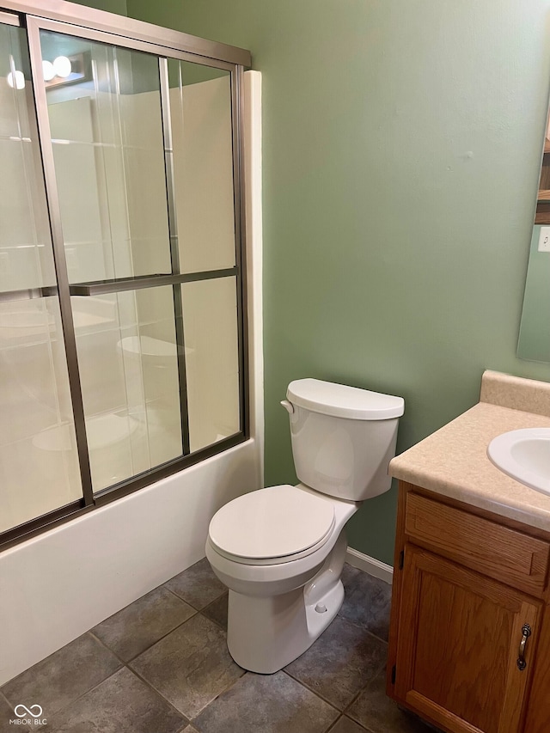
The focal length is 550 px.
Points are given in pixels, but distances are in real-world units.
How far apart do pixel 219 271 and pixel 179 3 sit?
113 cm

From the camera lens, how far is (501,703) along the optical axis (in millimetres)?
1287

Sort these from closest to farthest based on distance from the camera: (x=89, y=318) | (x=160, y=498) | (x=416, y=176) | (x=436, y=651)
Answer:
(x=436, y=651) → (x=416, y=176) → (x=160, y=498) → (x=89, y=318)

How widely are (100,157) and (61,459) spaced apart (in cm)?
133

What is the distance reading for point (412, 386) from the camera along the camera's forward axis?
1898 mm

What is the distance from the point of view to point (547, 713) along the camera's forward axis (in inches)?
47.4

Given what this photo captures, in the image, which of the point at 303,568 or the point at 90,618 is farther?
the point at 90,618

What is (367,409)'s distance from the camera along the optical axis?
1.80 metres

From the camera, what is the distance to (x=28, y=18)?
1.49m

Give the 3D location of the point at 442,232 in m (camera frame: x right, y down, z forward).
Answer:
(0.52, -0.42, 1.71)

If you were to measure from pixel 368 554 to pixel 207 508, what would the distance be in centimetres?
69

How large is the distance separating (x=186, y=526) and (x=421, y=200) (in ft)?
4.98

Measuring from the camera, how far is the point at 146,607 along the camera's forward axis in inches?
80.2

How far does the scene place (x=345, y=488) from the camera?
1.91 m

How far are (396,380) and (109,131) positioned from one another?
5.38ft

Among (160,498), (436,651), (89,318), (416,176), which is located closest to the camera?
(436,651)

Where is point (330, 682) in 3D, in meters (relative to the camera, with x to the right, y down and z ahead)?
(0.17, 0.99, 1.71)

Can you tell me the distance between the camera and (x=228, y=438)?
2396 mm

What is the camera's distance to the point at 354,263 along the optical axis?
1957mm

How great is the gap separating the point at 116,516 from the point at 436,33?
1.86 meters

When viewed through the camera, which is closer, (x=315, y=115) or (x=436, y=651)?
(x=436, y=651)

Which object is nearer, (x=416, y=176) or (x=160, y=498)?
(x=416, y=176)

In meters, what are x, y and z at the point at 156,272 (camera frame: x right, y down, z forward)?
(-0.50, -0.40, 2.34)
